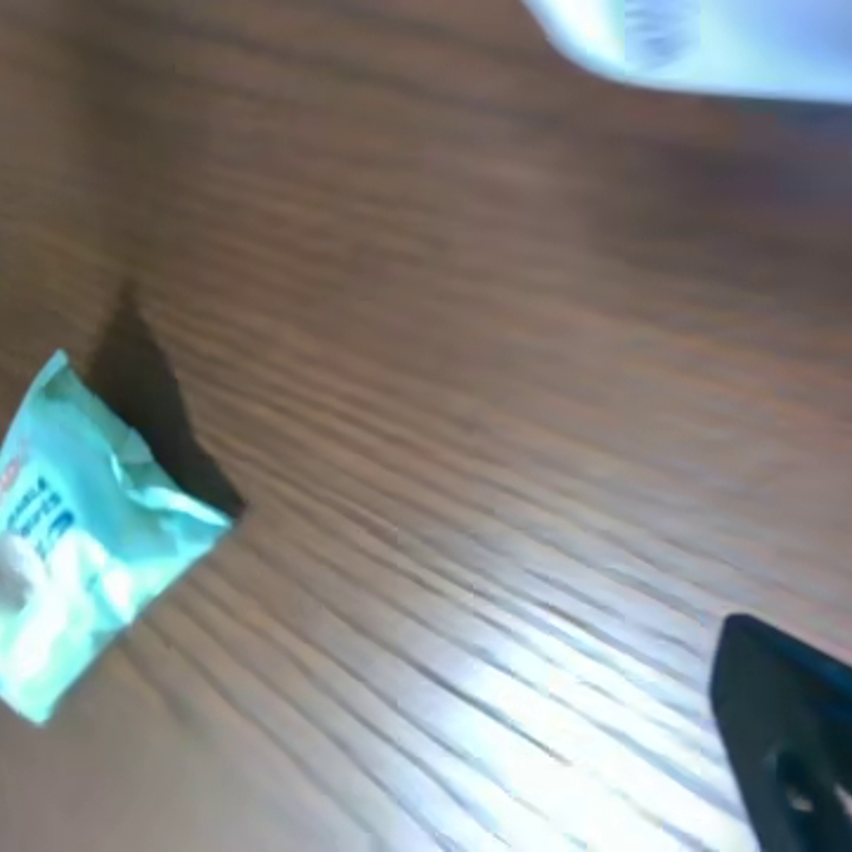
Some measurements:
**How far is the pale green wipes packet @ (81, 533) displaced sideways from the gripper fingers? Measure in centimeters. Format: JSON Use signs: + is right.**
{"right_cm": -6.5}

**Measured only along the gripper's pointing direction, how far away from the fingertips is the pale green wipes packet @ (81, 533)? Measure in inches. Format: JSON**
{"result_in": 4.3}

